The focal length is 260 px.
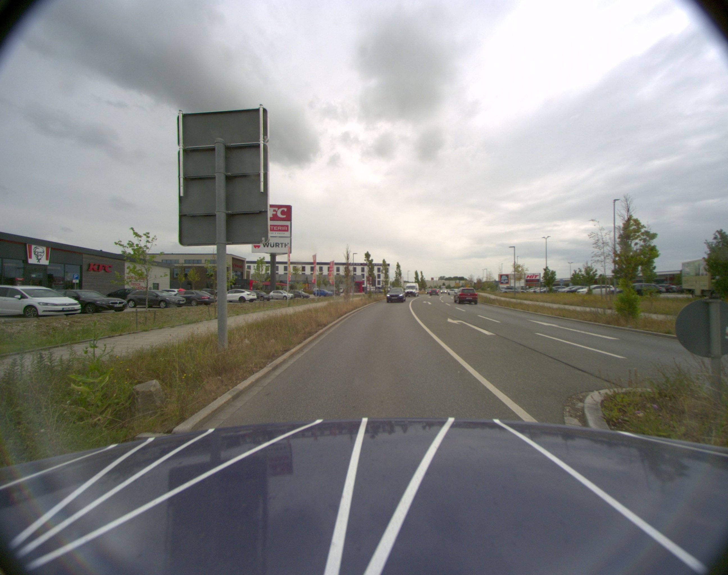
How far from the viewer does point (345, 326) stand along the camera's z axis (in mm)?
11340

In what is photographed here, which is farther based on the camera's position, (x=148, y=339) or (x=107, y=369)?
(x=148, y=339)

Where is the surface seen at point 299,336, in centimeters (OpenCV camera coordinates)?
(-211, 149, 823)

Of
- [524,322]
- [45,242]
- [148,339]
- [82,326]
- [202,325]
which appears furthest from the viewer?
[45,242]

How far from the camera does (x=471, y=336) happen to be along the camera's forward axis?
8609mm

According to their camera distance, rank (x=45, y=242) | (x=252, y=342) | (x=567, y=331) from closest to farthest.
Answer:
(x=252, y=342), (x=567, y=331), (x=45, y=242)

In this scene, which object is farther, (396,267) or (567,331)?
(396,267)

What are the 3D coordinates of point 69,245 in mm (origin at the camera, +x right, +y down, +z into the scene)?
(-33910, -5087, 29289)

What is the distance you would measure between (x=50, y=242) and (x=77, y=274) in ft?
12.8

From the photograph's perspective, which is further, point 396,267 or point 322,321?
point 396,267

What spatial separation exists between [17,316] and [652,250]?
29.3 meters

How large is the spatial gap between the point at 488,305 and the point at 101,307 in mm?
28893

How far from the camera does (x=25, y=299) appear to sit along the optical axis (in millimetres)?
12965

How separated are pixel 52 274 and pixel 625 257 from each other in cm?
4992

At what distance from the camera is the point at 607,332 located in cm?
979

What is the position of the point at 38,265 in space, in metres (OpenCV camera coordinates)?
(-34.09, -2.62, 26.69)

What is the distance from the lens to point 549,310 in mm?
17698

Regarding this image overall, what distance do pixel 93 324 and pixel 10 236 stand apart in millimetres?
22991

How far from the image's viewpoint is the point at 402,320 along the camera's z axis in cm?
1320

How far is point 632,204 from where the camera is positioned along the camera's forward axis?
10764 millimetres

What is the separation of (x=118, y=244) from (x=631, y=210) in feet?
76.8

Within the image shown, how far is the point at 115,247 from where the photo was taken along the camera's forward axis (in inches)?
489

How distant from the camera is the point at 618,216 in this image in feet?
36.5
